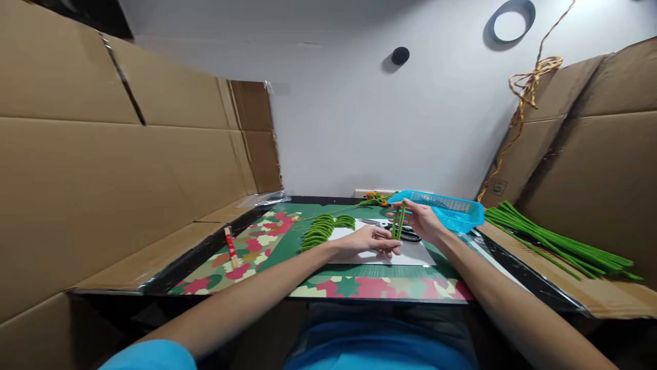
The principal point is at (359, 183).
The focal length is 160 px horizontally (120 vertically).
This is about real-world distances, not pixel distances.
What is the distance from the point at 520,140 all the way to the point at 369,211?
1.955 ft

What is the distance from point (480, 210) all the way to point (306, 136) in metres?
0.701

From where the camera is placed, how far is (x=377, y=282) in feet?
1.009

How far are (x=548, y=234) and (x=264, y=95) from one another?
3.364 ft

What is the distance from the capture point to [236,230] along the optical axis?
46.1 cm

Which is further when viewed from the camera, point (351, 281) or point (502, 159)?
point (502, 159)

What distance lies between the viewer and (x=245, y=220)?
509mm

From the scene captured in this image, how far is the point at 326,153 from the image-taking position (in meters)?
0.667

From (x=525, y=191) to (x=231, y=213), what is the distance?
96.2 centimetres

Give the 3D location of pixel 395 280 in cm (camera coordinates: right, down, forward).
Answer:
(6.9, 24.4, 31.2)

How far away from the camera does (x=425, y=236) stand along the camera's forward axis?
1.269 ft

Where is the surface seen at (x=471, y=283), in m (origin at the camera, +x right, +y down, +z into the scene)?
(0.195, 0.229, 0.285)

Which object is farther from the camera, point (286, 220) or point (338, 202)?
point (338, 202)

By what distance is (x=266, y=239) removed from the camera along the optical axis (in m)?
0.421

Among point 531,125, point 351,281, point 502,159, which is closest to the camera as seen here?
point 351,281

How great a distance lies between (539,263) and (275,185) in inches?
34.66

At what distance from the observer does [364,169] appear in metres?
0.703

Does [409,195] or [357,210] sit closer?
[357,210]

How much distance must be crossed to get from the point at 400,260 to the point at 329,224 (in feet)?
0.727

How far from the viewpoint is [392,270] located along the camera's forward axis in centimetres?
33.9

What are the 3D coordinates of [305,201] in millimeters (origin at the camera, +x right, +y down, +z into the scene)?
(-221, 96, 683)

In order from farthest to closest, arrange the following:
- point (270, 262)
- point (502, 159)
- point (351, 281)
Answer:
point (502, 159) → point (270, 262) → point (351, 281)

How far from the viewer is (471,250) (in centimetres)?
31.8
